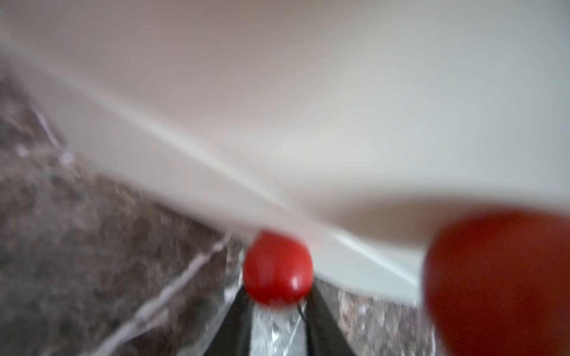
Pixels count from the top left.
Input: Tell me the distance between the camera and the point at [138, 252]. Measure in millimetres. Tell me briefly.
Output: The depth of the point at [138, 252] is 94 millimeters.
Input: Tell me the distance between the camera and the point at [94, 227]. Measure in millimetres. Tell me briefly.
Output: The depth of the point at [94, 227] is 87 millimeters.
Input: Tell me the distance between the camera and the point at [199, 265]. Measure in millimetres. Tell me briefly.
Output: The depth of the point at [199, 265] is 106 millimeters.
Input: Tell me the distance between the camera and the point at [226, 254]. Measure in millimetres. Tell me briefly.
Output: The depth of the point at [226, 254] is 115 millimeters.
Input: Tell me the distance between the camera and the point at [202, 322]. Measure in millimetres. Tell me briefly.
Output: The depth of the point at [202, 322] is 101 millimeters.
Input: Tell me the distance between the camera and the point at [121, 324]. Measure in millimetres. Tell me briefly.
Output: The depth of the point at [121, 324] is 85 millimeters.
